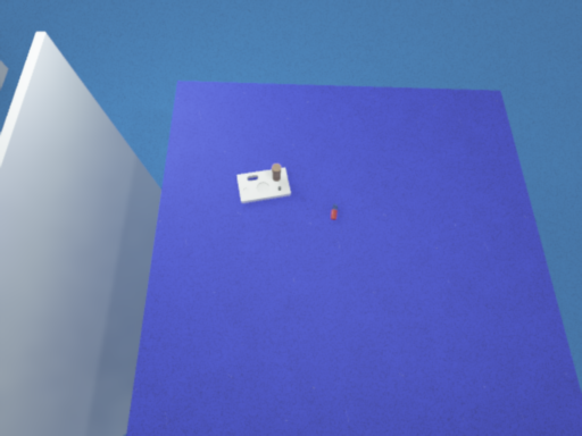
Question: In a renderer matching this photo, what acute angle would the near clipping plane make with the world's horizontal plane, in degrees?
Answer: 21

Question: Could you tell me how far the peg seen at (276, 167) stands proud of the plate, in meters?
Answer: 0.051

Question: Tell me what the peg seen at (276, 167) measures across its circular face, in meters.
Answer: 0.021

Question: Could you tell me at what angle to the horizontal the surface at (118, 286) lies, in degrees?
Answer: 90

